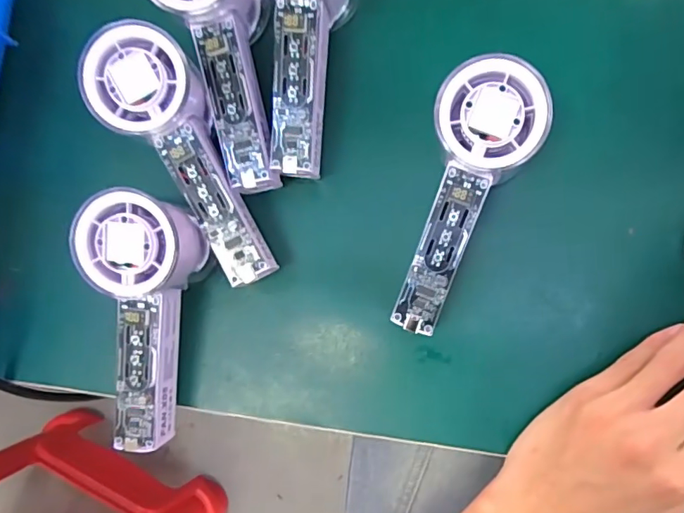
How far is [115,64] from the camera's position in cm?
29.4

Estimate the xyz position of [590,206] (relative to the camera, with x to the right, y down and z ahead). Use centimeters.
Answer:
(15.7, -3.0, 30.7)

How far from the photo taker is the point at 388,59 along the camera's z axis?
331 mm

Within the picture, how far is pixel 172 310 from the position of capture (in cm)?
31.2

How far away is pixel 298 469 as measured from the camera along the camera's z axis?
111.9 cm

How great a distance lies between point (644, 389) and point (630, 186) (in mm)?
131

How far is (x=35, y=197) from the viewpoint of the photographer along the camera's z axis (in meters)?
0.379

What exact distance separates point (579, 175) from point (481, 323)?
0.111 meters

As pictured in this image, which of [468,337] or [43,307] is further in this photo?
[43,307]

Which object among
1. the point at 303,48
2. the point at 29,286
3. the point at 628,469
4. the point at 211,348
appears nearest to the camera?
the point at 628,469

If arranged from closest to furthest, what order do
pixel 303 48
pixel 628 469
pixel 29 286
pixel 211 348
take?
pixel 628 469 < pixel 303 48 < pixel 211 348 < pixel 29 286

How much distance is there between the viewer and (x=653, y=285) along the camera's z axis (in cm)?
28.8

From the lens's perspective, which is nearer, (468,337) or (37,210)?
(468,337)

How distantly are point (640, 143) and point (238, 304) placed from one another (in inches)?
10.66

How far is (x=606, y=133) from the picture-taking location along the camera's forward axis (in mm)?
310

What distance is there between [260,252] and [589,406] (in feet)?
0.667

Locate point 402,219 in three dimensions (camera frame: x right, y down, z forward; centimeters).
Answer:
(4.1, -2.2, 32.4)

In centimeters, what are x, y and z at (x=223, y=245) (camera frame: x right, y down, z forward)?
(-6.5, -0.5, 30.2)

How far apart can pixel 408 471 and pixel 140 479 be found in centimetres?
79.9

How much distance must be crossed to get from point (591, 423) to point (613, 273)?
0.099 m

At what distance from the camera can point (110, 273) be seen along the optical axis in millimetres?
287

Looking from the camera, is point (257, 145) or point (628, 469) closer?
point (628, 469)

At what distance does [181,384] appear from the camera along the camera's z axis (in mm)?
331
